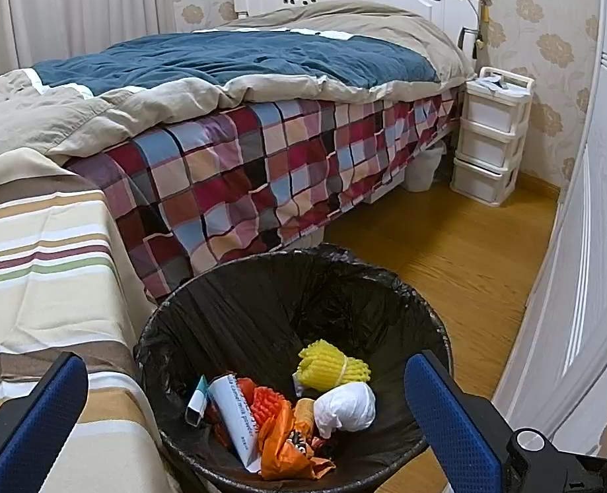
### Compare the depth of the surface at 459,47 and the surface at 141,389; which is closer to the camera? Tell me briefly.
That would be the surface at 141,389.

### Tell me if the surface at 7,176 is farther away than the surface at 195,437. Return a boolean.
true

### distance camera the surface at 329,458
Tell me briefly.
About 339 mm from the camera.

### Please tell me the depth of the surface at 344,326 as seen from the camera. Tell me briefly.
Estimated at 457 mm.

### What's the camera's distance to the surface at 86,351? Tell me briefly.
About 224 mm from the camera.

### What's the distance between the surface at 7,176 and the surface at 344,326? Tell me briefly.
Roughly 444 mm in a straight line.

